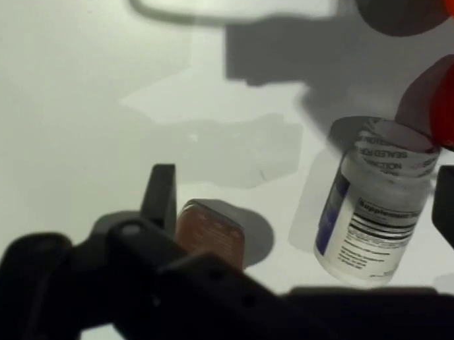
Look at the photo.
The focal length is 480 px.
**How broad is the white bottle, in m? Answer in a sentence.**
It measures about 0.045m.

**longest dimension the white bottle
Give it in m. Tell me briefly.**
Estimated 0.088m.

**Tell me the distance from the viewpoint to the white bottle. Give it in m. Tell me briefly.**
0.238m from the camera.

